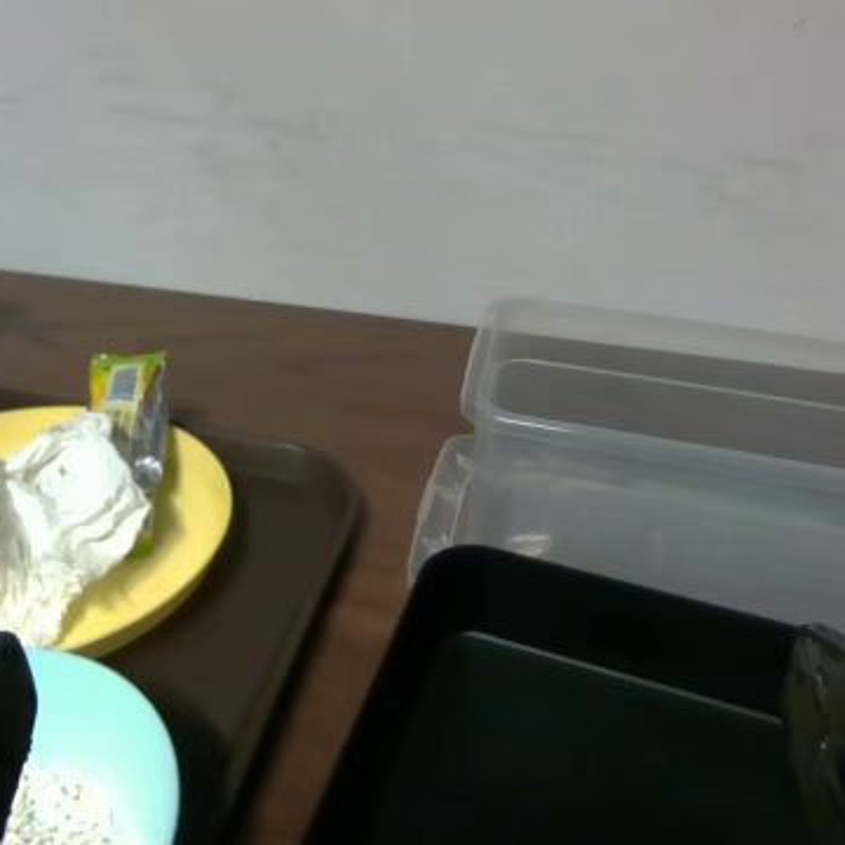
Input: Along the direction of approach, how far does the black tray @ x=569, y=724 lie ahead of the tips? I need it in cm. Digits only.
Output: 14.5
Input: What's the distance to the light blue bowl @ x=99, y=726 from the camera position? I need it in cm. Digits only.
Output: 23.7
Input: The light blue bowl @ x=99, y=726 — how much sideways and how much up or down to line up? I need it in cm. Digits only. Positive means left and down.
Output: +9.2, +11.5
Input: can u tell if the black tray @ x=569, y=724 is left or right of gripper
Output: right
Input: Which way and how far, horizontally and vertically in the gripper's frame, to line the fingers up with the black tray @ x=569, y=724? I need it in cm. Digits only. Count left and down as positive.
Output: -6.7, +15.6
